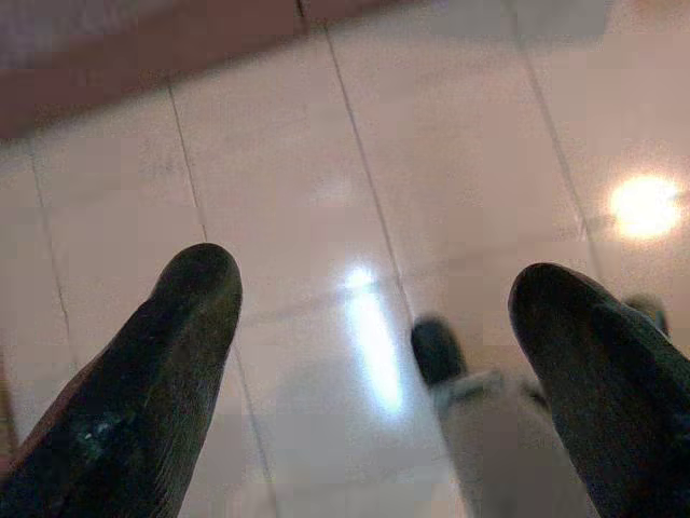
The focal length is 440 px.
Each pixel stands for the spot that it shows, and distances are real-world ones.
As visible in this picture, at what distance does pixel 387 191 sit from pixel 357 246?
0.323 ft

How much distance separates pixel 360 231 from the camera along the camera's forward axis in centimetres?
69.1

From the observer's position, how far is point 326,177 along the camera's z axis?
0.702 metres

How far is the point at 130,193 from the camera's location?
0.743 metres

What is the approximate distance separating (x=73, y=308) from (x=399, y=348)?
21.79 inches

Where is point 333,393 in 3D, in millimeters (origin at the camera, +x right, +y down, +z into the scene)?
(-24, 211, 682)

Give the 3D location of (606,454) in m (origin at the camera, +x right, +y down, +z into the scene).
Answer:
(0.042, 0.032, 0.072)

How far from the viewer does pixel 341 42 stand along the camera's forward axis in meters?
0.707

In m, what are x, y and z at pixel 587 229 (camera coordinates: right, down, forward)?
(0.354, -0.042, 0.650)

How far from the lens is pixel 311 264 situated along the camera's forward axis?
69.6cm

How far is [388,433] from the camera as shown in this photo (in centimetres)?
67.0

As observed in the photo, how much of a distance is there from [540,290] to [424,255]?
587 millimetres

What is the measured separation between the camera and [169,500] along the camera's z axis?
70mm

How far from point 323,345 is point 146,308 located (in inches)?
24.57

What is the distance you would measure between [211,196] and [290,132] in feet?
0.550

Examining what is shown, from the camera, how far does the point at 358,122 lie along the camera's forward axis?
0.699 m

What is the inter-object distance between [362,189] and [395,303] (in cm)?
18.7

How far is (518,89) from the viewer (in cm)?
67.5

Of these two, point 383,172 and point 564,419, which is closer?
point 564,419

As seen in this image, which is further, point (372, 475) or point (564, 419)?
point (372, 475)
